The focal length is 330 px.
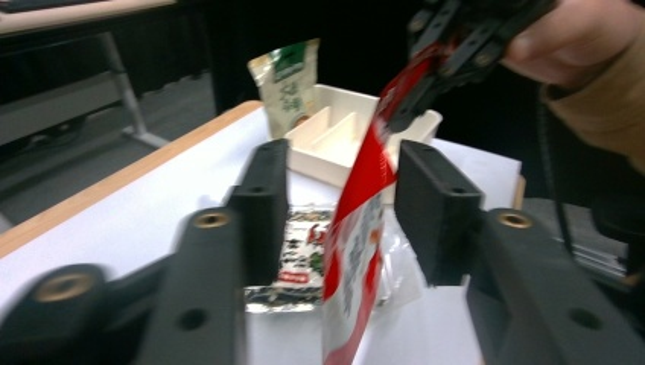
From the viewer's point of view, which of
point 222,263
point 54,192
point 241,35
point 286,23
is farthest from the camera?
point 54,192

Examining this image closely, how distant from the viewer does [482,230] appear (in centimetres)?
7.7

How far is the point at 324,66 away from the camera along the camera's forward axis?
3.918 feet

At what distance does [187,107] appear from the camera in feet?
7.477

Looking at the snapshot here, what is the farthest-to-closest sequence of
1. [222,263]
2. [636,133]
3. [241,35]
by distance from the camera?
1. [241,35]
2. [636,133]
3. [222,263]

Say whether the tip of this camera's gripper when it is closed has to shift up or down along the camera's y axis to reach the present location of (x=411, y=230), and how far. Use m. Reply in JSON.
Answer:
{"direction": "down", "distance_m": 0.019}

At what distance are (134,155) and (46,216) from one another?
4.807ft

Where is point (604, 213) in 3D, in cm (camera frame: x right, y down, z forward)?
(38.0, 4.2, 44.1)

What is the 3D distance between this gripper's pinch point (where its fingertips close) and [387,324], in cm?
26.5

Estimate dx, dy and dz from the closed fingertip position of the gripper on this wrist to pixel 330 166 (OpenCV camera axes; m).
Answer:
(0.007, -0.018, 0.355)

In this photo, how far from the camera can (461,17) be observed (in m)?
0.216

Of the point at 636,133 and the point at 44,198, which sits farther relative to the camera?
the point at 44,198

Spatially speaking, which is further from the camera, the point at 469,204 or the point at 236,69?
the point at 236,69

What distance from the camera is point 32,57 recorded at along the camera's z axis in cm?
168.5

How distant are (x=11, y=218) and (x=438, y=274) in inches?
73.35

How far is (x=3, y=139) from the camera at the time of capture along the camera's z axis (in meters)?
1.413

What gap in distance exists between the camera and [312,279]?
0.344m

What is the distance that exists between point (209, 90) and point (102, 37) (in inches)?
39.03

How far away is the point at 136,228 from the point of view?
422mm

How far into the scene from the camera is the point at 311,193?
0.481 metres

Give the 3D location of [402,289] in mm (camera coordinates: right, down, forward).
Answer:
(84, 113, 348)

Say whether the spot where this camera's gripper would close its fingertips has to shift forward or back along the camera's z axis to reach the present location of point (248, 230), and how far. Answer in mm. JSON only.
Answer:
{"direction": "back", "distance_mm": 25}

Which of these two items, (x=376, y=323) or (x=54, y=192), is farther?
(x=54, y=192)

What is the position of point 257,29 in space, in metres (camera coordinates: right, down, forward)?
(-0.263, -0.623, 1.337)

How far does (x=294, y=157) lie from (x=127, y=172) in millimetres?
287

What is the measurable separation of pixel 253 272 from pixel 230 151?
1.690 feet

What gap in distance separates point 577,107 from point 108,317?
0.379 meters
